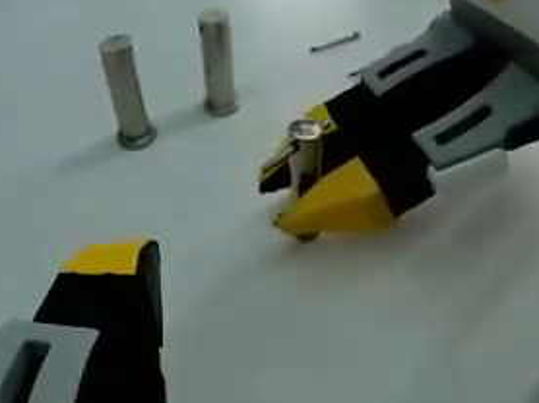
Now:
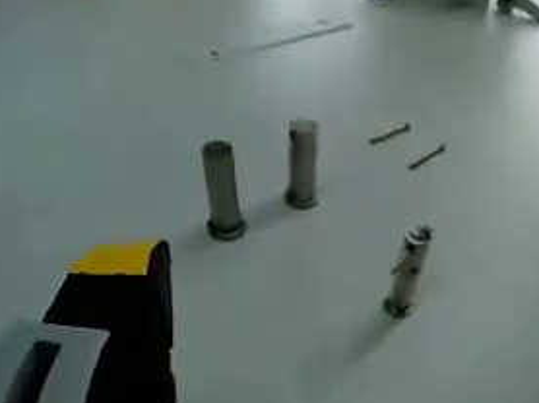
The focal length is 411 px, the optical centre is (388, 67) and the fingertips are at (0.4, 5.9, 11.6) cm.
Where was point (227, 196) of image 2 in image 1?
[132, 102]
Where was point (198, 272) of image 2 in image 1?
[97, 181]
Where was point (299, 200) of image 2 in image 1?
[216, 107]
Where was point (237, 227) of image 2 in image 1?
[145, 135]
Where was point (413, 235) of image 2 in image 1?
[301, 130]
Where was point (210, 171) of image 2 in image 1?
[112, 76]
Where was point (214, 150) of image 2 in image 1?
[112, 52]
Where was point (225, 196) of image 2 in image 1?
[130, 103]
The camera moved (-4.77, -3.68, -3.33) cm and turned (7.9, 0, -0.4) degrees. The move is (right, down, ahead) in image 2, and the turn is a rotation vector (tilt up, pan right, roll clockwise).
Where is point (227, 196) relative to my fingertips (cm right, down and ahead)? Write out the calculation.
In image 1: (132, 102)
Lens distortion: too large to triangulate
Depth by eye ≈ 22.4 cm
Right of the camera ≈ -9.6 cm
Down from the camera ≈ 7.7 cm
From the fingertips = (right, down, depth) − fingertips = (-9.6, 7.7, 22.4) − (0.4, 5.9, 11.6) = (-10.0, 1.8, 10.8) cm
Between the fingers? no
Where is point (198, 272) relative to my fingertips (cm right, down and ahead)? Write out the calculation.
In image 1: (97, 181)
Lens distortion: too large to triangulate
Depth by eye ≈ 20.3 cm
Right of the camera ≈ -11.2 cm
Down from the camera ≈ 12.1 cm
From the fingertips = (right, down, depth) − fingertips = (-11.2, 12.1, 20.3) − (0.4, 5.9, 11.6) = (-11.6, 6.2, 8.7) cm
Between the fingers? no
